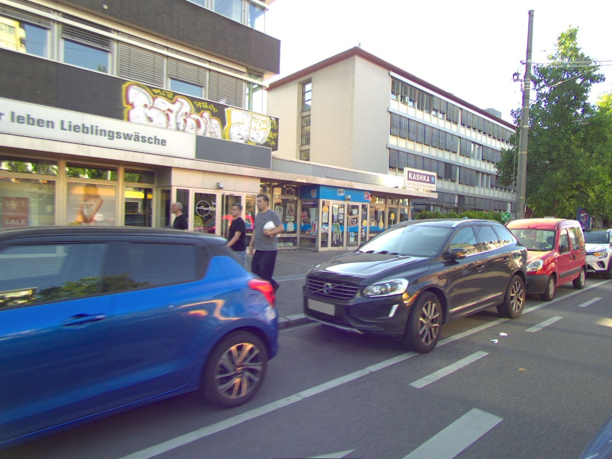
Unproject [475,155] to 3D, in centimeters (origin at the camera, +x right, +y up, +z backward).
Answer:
(2127, 894, -4681)

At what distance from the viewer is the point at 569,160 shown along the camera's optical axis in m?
23.6

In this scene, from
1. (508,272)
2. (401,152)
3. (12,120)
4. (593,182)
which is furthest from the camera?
(401,152)

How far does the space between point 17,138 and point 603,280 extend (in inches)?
630

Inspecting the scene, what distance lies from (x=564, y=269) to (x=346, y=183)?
9.60 metres

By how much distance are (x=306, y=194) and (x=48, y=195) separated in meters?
9.22

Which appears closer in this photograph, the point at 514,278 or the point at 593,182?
the point at 514,278

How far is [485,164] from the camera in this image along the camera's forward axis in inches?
1919

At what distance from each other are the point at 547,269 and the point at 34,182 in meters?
13.5

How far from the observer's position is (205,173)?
41.5 ft

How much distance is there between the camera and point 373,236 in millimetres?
6336

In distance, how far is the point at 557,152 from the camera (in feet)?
78.7

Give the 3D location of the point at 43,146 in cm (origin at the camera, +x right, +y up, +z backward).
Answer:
(-650, 199, -964)

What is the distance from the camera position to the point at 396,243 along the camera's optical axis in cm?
689

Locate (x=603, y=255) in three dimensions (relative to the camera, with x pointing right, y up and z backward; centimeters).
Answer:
(929, -77, -1152)

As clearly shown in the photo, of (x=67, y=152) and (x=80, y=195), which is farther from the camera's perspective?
(x=80, y=195)

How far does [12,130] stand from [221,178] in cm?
559

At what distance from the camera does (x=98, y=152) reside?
10465 millimetres

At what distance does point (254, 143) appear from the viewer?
45.2ft

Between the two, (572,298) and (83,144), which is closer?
(572,298)

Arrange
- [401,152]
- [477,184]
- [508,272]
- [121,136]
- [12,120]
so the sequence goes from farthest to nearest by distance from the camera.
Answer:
1. [477,184]
2. [401,152]
3. [121,136]
4. [12,120]
5. [508,272]

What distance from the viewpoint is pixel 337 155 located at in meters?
33.7

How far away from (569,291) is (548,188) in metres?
18.5
